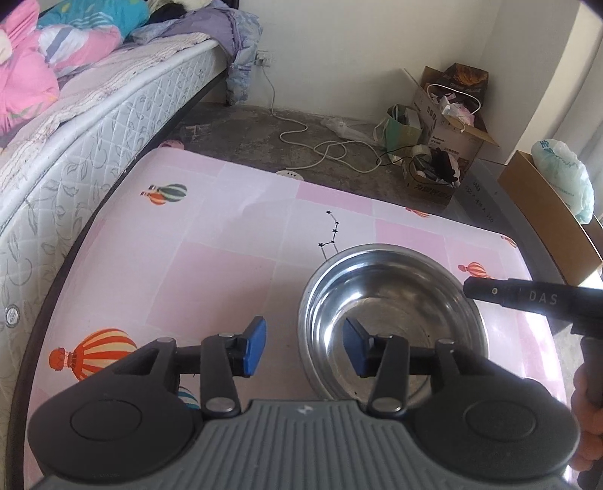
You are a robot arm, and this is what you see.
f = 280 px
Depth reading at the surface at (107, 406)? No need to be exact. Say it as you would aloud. Five centimetres.
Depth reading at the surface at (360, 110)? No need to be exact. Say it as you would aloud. One hundred forty-four centimetres.
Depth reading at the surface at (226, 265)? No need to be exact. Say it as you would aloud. Twenty-seven centimetres.
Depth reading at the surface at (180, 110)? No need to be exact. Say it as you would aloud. Eighty-six centimetres.
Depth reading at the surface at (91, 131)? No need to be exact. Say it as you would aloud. Forty-three centimetres.
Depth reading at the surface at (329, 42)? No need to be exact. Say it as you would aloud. One hundred fifteen centimetres.
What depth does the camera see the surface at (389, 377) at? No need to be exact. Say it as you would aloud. Seven centimetres.
